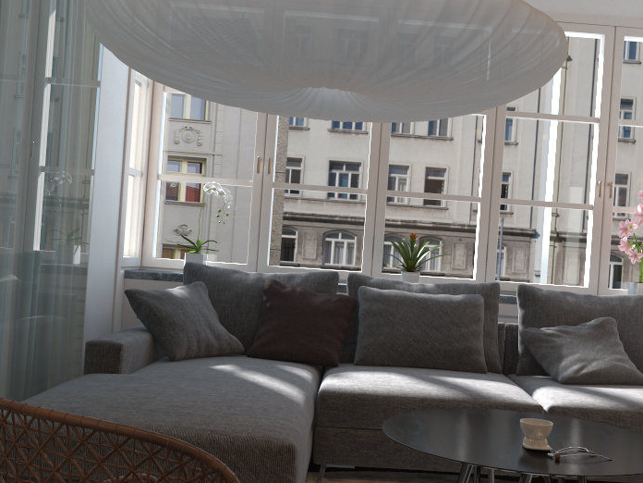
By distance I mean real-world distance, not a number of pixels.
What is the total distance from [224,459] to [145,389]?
2.21 feet

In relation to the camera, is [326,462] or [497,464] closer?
[497,464]

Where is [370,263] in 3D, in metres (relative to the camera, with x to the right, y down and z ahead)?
(0.29, 0.13, 4.91)

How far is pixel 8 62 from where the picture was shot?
302cm

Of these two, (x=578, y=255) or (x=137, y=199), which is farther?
(x=578, y=255)

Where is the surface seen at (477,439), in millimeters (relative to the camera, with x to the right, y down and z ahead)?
(442, 560, 2284)

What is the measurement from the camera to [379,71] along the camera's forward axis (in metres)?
2.19

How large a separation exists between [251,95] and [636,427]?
6.87 feet

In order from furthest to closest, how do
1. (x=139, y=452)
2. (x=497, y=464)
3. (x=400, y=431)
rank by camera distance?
(x=400, y=431)
(x=497, y=464)
(x=139, y=452)

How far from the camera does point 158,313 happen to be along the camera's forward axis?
12.7 feet

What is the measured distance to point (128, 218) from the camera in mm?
32239

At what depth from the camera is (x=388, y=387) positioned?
3466mm

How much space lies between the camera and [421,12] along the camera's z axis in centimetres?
196

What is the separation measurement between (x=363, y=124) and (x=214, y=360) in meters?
57.9

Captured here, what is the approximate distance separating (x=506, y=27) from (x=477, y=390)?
6.14ft

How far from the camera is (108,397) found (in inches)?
110

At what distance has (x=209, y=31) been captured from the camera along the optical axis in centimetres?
210

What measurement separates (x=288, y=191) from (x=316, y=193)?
2179mm

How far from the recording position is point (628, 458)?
214cm

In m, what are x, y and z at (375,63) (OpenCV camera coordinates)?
(0.14, -0.46, 2.13)

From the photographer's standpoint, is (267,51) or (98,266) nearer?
(267,51)

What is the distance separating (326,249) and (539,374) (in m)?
57.1

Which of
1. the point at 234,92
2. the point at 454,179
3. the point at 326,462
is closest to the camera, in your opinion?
the point at 234,92
